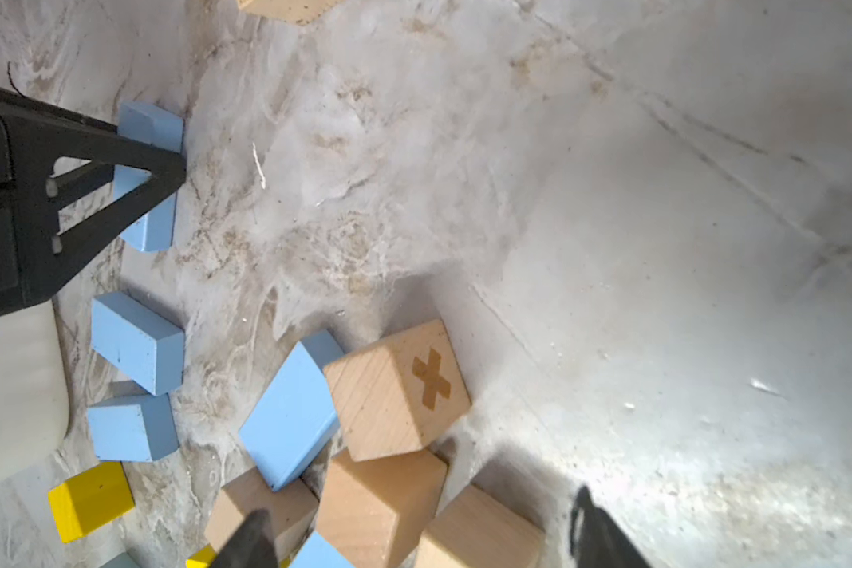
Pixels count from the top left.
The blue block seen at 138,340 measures 0.03 m across.
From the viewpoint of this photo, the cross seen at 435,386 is 0.17 m away.
